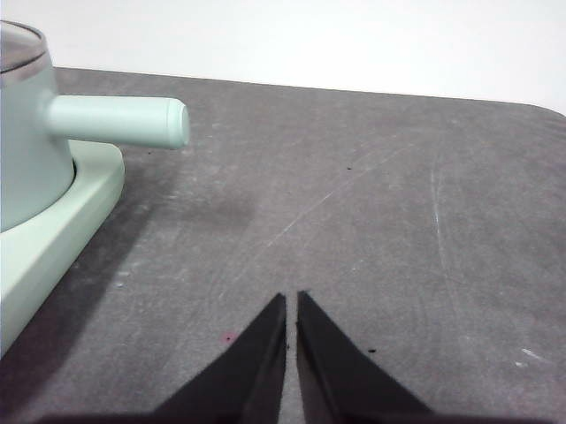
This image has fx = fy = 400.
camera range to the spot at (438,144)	524 mm
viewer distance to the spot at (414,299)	291 mm
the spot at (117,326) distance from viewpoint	252 mm
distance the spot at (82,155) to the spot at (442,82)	580 mm
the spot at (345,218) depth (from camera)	369 mm
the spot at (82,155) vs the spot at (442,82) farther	The spot at (442,82)
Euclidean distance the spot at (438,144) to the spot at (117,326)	438 mm
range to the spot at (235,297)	280 mm
